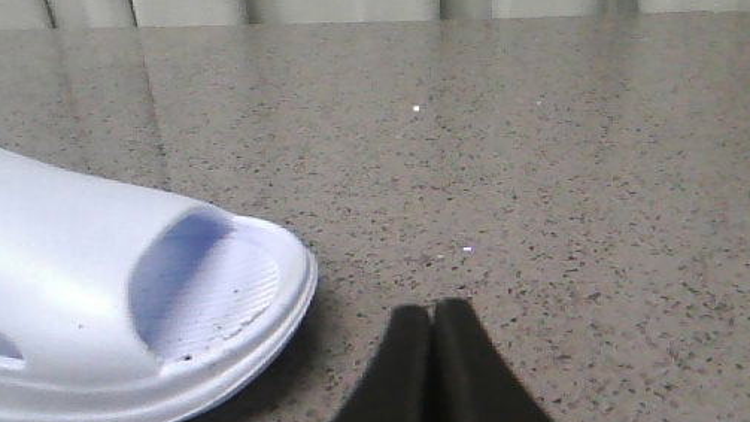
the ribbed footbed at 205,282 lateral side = Left.
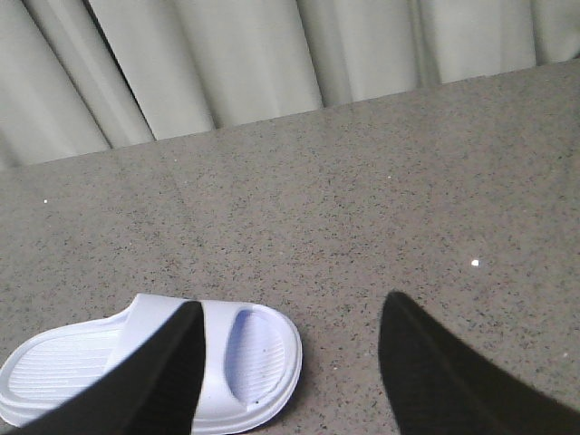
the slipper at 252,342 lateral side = Left.
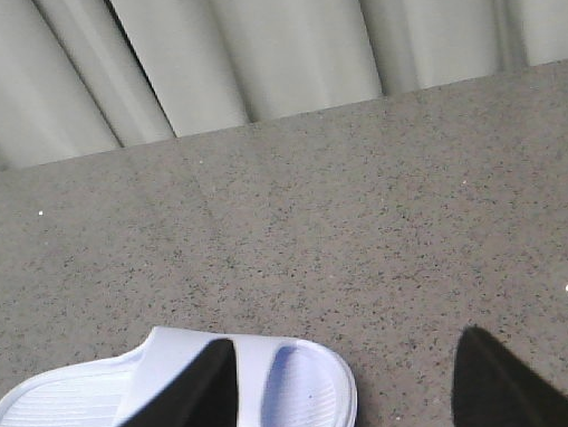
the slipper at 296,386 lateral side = Left.
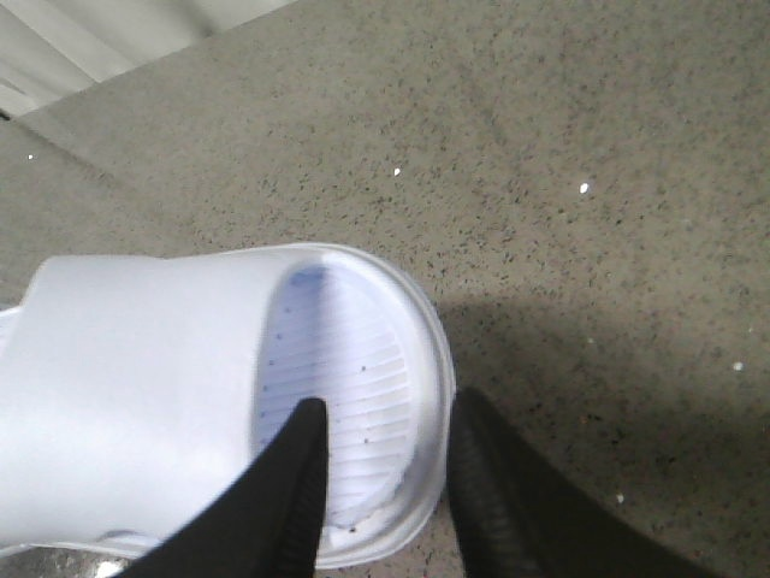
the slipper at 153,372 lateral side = Left.
